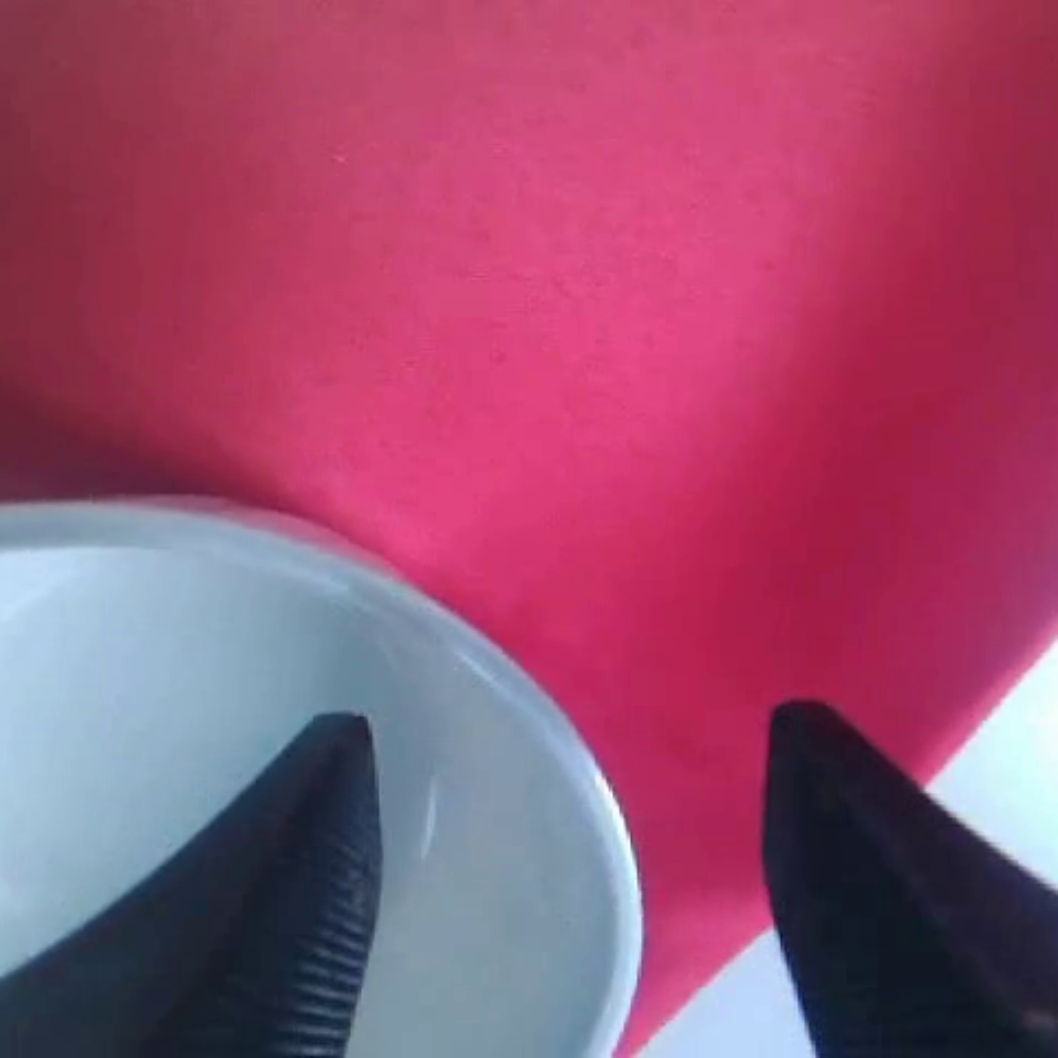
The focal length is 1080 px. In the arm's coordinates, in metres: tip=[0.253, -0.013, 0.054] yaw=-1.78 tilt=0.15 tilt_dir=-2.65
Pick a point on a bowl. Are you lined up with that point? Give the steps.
Bowl: pixel (73, 730)
Where the gripper would land: (524, 525)
Gap right in the picture ≈ -0.070 m
Gap up in the picture ≈ -0.029 m
Picture right, in the arm's axes = (cos(yaw), sin(yaw)) = (cos(-1.78), sin(-1.78)) = (-0.208, -0.978)
Picture up, in the arm's axes = (-sin(yaw), cos(yaw)) = (0.978, -0.208)
Move = gap right × picture right + gap up × picture up = -0.070 × (-0.208, -0.978) + (-0.029) × (0.978, -0.208) = (-0.014, 0.074) m
Goal = tip + move = (0.253, -0.013) + (-0.014, 0.074) = (0.239, 0.061) m
Length of the move = √((-0.014)² + 0.074²) = 0.075 m
Lined up (within 0.02 m)? 0.075 ≥ 0.02, so no
